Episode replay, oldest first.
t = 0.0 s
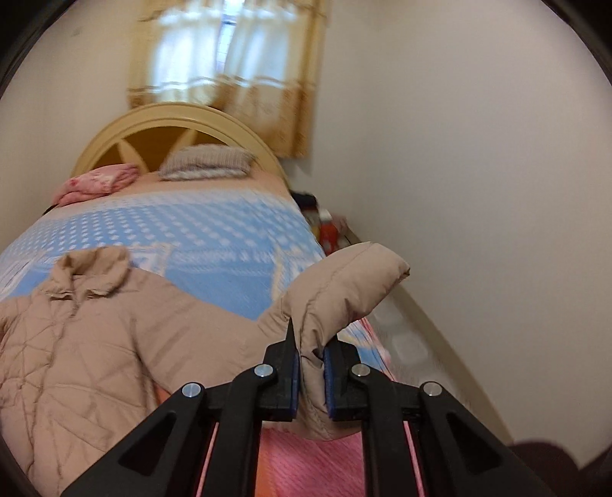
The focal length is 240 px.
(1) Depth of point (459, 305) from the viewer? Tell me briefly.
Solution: 91.6 cm, roughly.
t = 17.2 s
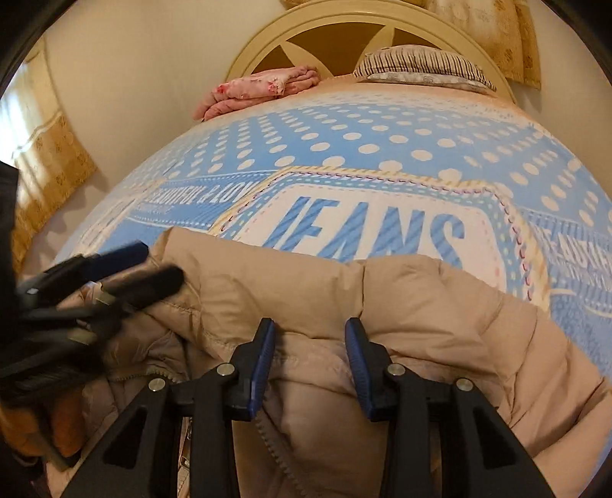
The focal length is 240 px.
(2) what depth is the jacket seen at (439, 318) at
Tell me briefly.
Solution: The jacket seen at (439, 318) sits about 8.5 cm away.
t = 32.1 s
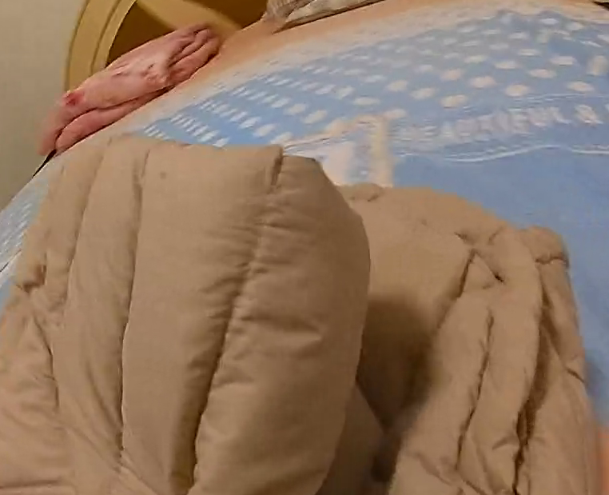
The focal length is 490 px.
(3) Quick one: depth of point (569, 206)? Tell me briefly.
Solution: I'd estimate 30.1 cm.
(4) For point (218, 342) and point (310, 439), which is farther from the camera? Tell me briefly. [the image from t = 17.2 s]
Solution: Point (218, 342) lies farther out.
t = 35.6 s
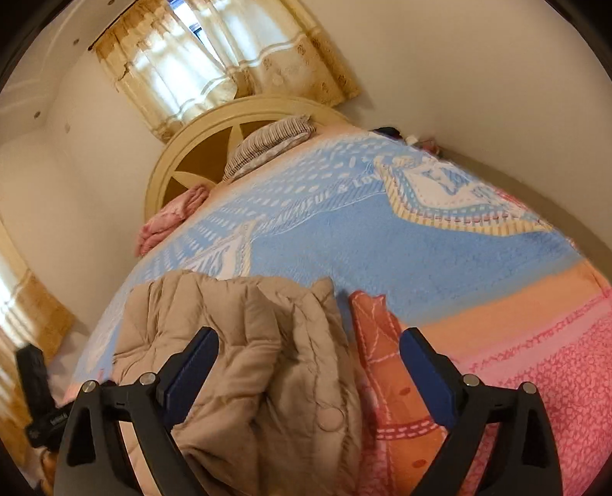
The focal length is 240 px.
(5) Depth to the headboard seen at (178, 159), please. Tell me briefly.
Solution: About 148.4 cm.
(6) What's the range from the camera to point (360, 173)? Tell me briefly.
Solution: Around 44.7 cm.
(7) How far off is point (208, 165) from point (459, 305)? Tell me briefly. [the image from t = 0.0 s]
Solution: About 154.1 cm, straight-line.
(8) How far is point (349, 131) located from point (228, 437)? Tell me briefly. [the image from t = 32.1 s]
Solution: That's roughly 47.8 cm.
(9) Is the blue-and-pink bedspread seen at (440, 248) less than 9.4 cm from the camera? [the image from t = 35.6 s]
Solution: no
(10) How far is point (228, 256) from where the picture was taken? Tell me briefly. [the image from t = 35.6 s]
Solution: I'd say 46.5 cm.
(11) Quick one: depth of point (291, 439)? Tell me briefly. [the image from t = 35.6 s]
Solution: The depth is 10.8 cm.
